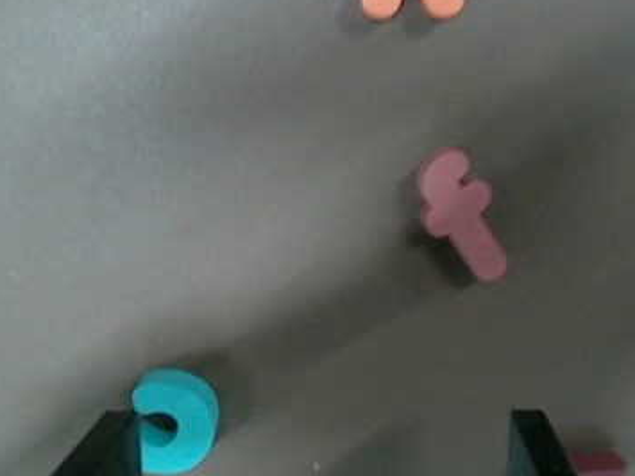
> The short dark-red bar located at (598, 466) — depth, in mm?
182 mm
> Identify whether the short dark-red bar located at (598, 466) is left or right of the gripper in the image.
right
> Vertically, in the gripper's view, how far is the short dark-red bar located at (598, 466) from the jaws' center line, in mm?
18 mm down
